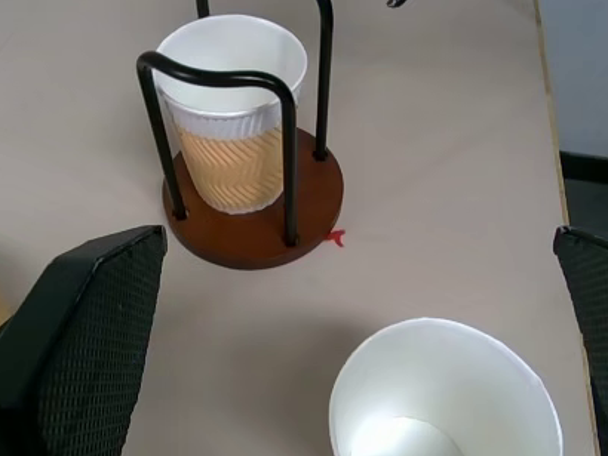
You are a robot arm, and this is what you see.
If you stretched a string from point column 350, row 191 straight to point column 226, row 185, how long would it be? 8.2 cm
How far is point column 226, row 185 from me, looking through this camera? 30.2 cm, roughly.
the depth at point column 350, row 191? Close to 34.8 cm.
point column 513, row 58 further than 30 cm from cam Yes
